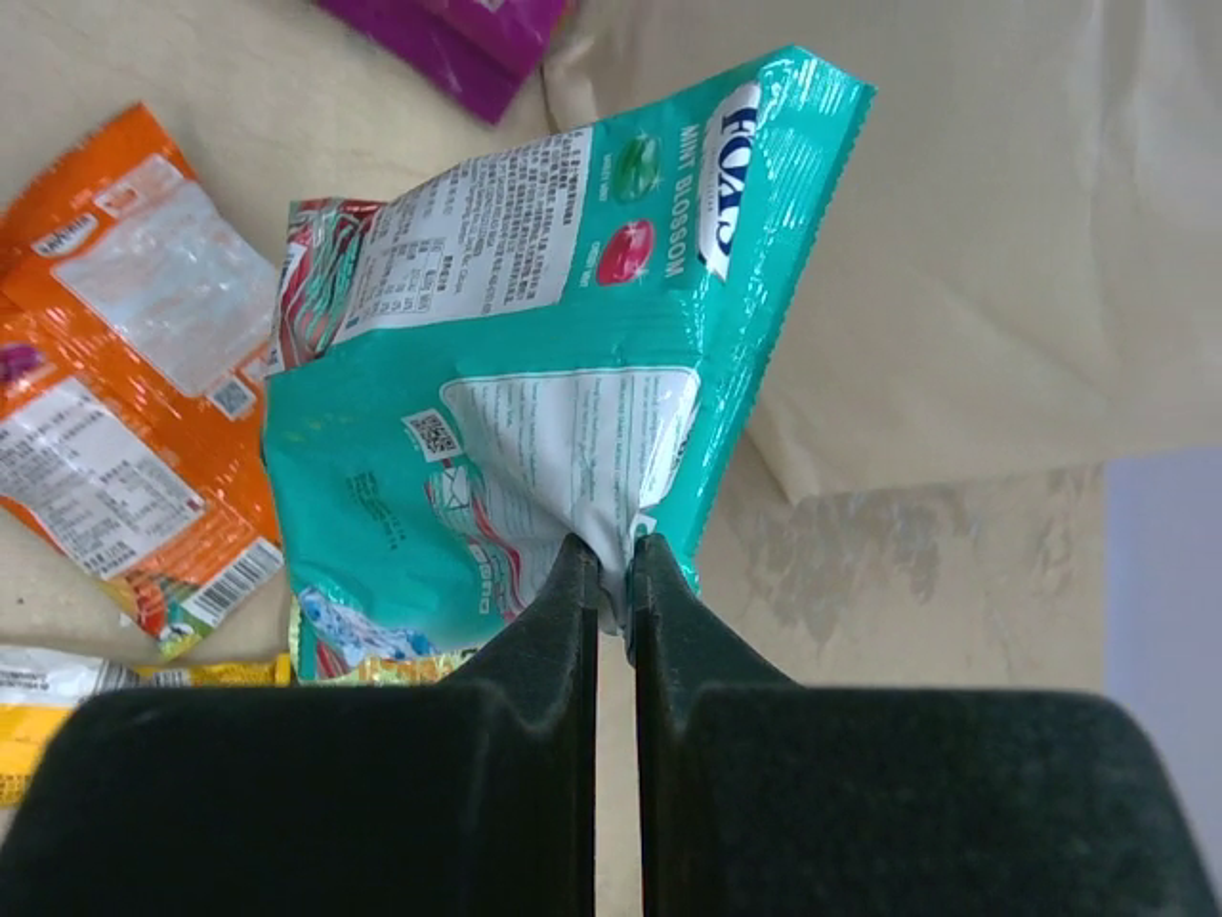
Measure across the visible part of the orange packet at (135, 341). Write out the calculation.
Physical size ≈ 18.4 cm
Edges: (130, 110), (143, 629)
Apparent size = √((143 - 130)² + (629 - 110)²) = 519 px
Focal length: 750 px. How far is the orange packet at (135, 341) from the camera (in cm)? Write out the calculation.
Distance from the camera = focal length × physical size / apparent size = 750 × 18.4 / 519 = 26.6 cm
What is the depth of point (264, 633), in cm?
30.3
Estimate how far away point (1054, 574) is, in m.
0.53
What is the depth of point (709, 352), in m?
0.14
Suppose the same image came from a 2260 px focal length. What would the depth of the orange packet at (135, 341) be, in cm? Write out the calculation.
Distance from the camera = focal length × physical size / apparent size = 2260 × 18.4 / 519 = 80.1 cm
